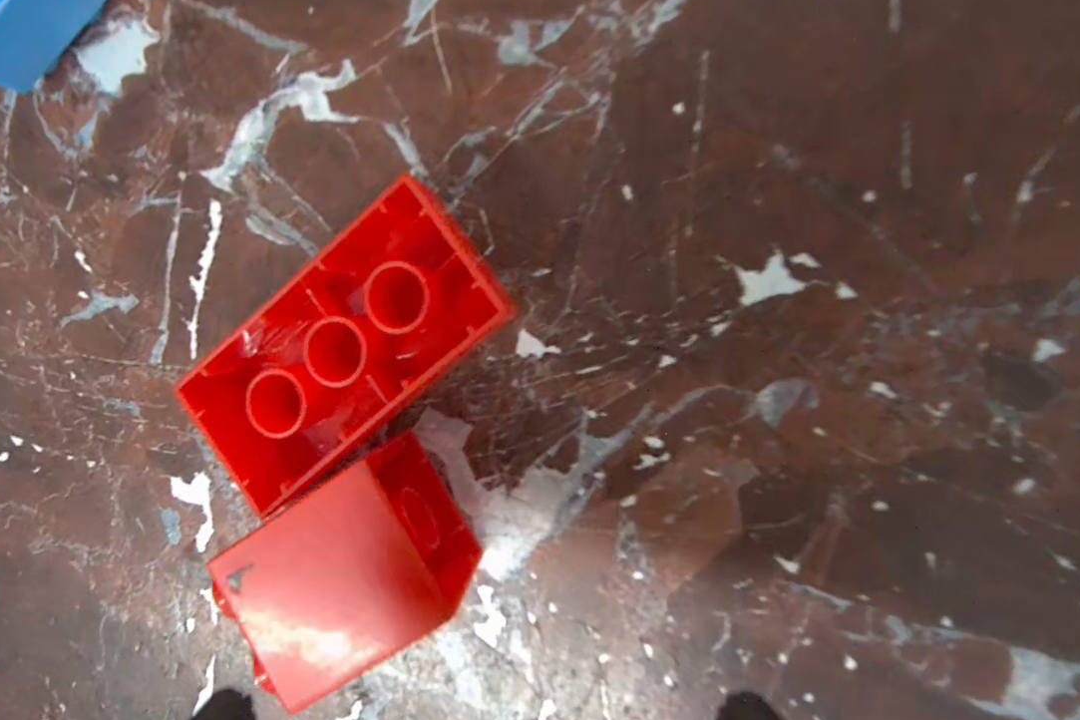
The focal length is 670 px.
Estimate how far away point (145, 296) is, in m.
0.164
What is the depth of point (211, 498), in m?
0.164
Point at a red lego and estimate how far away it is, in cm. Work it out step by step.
Location: (397, 297)
Opposite edges: (288, 284), (396, 412)
Size in the image = sqrt((396 - 288)**2 + (412 - 284)**2) = 167 px
Real size ~ 3.2 cm
Depth = focal length * real size / size in the image = 670 * 3.2 / 167 = 12.8 cm
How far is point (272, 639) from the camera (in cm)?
12.8
